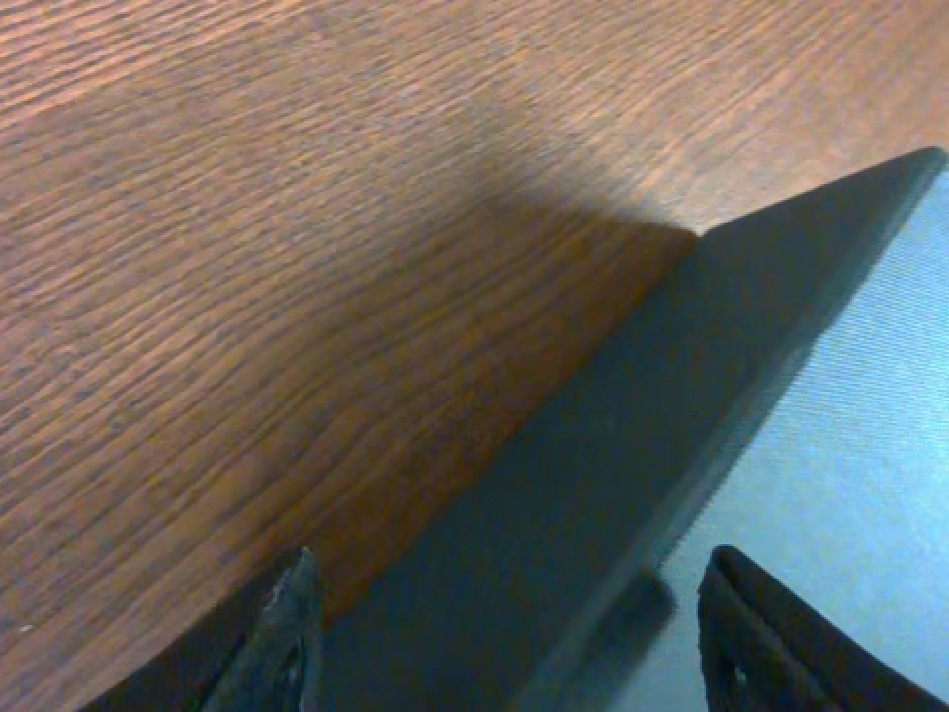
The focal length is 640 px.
Which direction and how far sideways to align the fingertips with the container at (884, 455)?
right 7.6 centimetres

how far do the fingers have to go forward to get to the container at (884, 455)
about 4.1 centimetres

